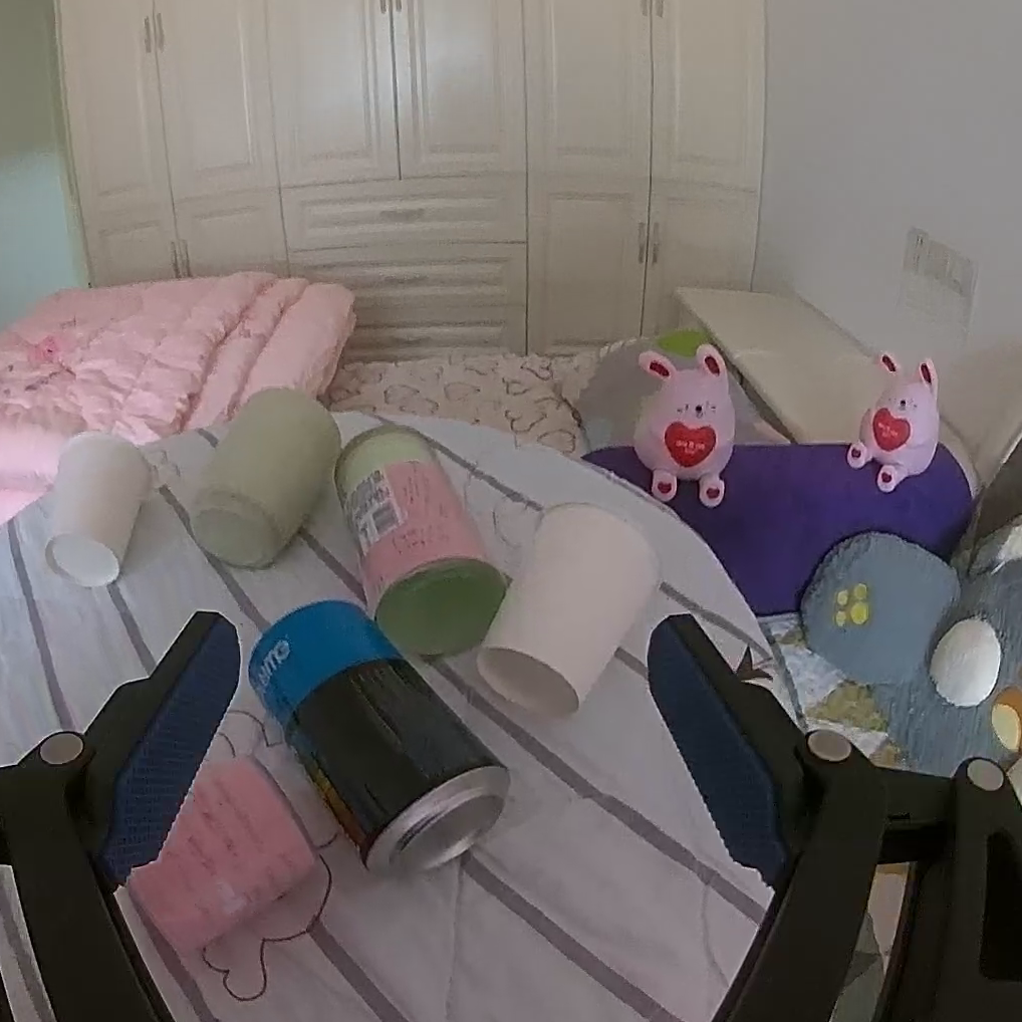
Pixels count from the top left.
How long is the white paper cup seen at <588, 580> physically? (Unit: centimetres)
10.0

